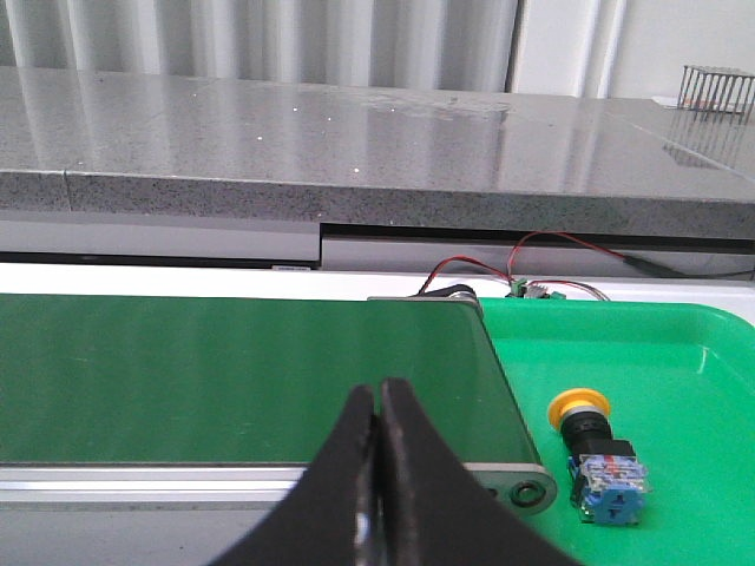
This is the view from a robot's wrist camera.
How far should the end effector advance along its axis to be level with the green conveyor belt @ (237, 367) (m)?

Approximately 0.181 meters

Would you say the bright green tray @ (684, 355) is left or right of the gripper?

Right

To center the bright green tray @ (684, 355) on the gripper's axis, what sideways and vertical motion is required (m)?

0.244 meters to the right, then 0.159 meters down

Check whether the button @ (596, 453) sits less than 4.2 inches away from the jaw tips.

No

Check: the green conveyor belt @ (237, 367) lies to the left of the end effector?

Yes

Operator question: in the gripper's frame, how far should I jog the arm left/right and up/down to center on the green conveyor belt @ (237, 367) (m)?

0.079 meters to the left, then 0.091 meters down

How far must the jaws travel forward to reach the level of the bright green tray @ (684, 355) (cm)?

Approximately 32.0 centimeters

